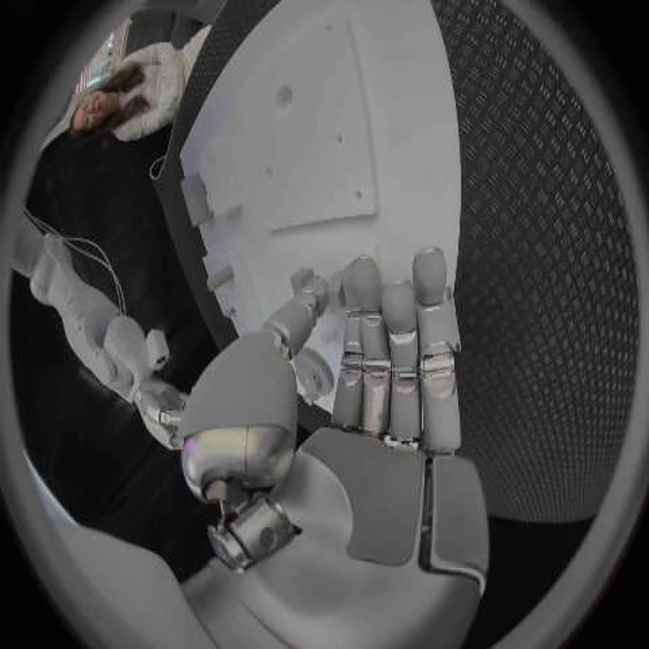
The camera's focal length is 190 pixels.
Is the white task board @ (319, 150) nearer the camera than the surface at (327, 383), or is it the reverse?
white task board @ (319, 150)
How far is the surface at (202, 356) from me, looking through this camera, in centimetres?
112.7
Can you tell how far the surface at (306, 271) is from the camera, in centimetres?
14.6
does the surface at (394, 154) sit further than 3 centimetres away from the lens
Answer yes or no.
Yes
Which is closer to where the photo was taken from, the surface at (476, 417) or the surface at (344, 145)?
surface at (344, 145)
Give an estimate of the distance between the surface at (327, 383) and the white task board @ (319, 150). Give it in centimetres.
18.9
How far is the surface at (465, 329) from me, looking through this camera, in centimetres?
10.8
